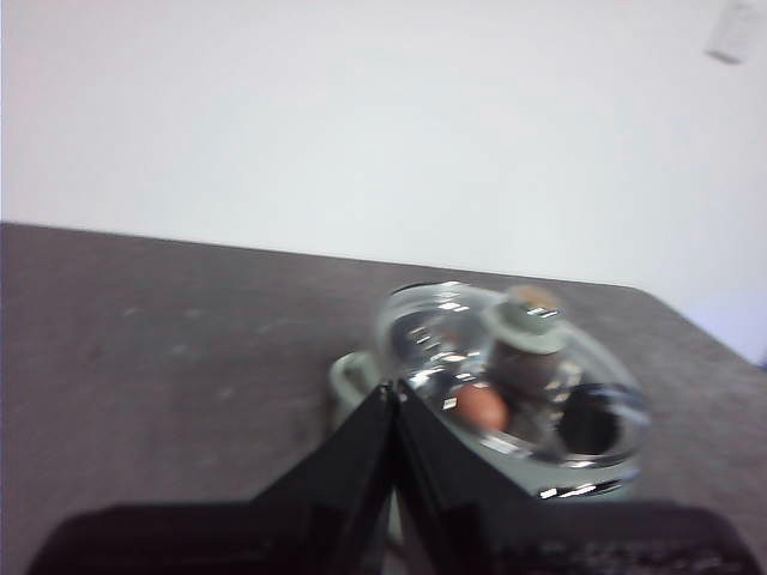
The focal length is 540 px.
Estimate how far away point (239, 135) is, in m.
0.741
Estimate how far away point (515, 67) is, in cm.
82.7
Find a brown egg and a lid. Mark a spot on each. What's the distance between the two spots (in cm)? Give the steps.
Brown egg: pixel (481, 404), depth ≈ 48.6 cm
Lid: pixel (496, 359), depth ≈ 46.2 cm
Difference in the image plane ≈ 4.4 cm
Depth difference = 48.6 - 46.2 = 2.4 cm
Distance = √(difference in the image plane² + depth difference²) = √(4.4² + 2.4²) = 5.0 cm
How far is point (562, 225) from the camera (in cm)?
102.7
